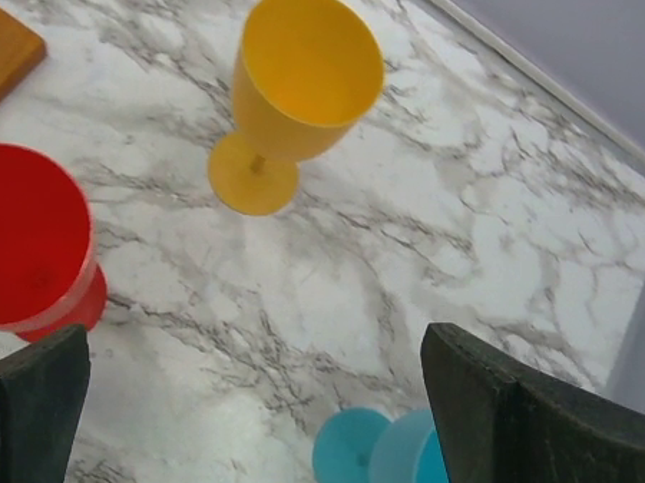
(1) The spot at pixel [135, 214]: less than 80 cm from camera?
a) Yes b) No
Solution: a)
(2) The spot at pixel [565, 32]: less than 80 cm from camera?
a) No b) Yes
Solution: b)
(3) The spot at pixel [356, 351]: less than 29 cm from camera?
a) Yes b) No
Solution: b)
(4) The spot at pixel [171, 330]: less than 54 cm from camera?
a) Yes b) No
Solution: a)
(5) The spot at pixel [386, 187]: less than 100 cm from camera?
a) Yes b) No
Solution: a)
(6) The spot at pixel [609, 234]: less than 30 cm from camera?
a) Yes b) No
Solution: b)
(7) Measure the spot at pixel [386, 187] to the spot at pixel [135, 214], straight line.
a) 11 cm b) 21 cm
Solution: b)
